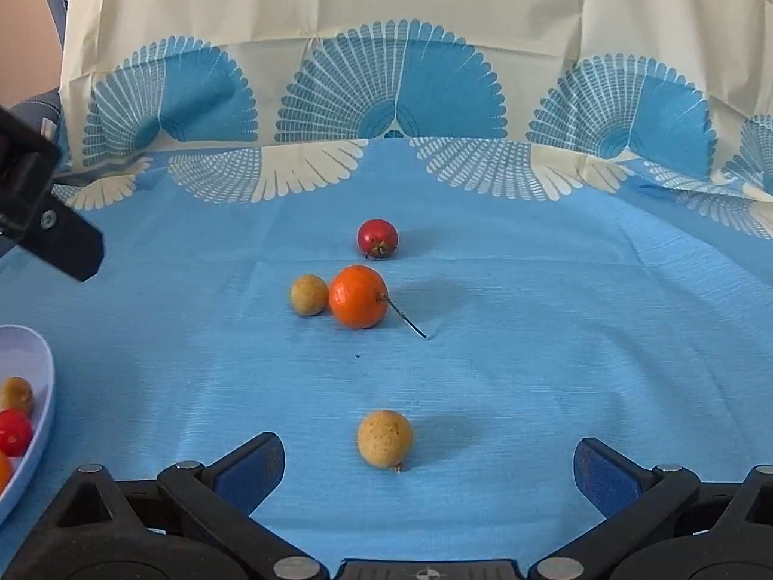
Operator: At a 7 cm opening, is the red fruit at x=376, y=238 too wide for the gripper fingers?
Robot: nope
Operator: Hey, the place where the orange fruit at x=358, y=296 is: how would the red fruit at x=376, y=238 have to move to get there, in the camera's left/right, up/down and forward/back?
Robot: left 0.3 cm, down 4.7 cm, back 6.1 cm
